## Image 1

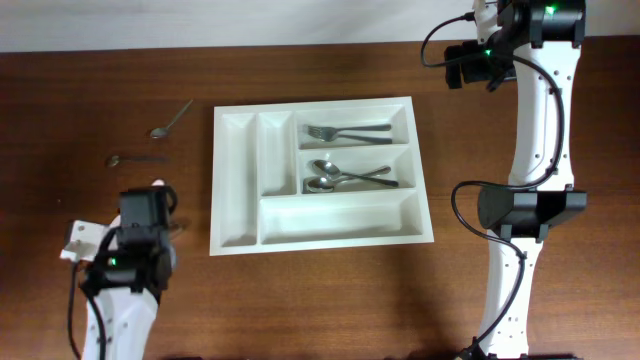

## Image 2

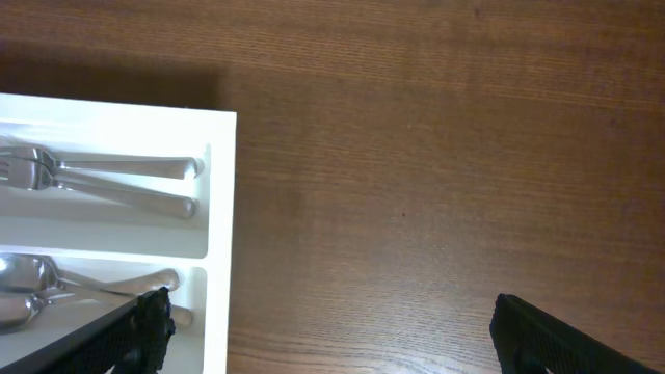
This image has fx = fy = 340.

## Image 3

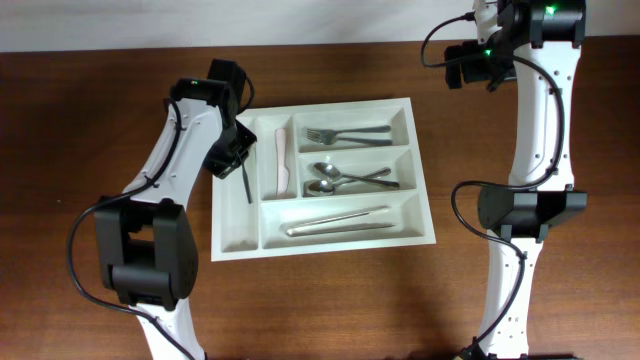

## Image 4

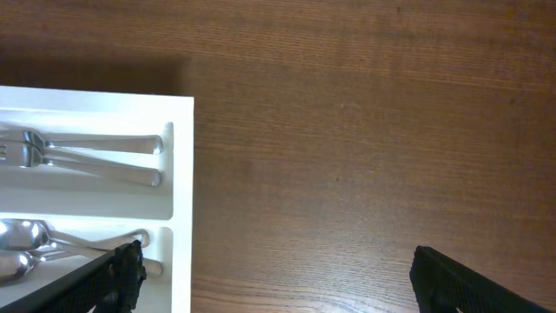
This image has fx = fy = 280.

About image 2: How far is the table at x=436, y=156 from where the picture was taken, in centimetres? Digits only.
31.0

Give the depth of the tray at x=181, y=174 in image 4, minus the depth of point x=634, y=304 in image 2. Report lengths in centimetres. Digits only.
-6.2

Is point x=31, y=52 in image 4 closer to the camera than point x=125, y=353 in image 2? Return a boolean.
False

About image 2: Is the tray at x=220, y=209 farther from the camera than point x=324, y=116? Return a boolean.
False

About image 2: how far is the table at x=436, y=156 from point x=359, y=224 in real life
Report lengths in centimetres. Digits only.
9.5

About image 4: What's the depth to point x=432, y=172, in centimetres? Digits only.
30.8

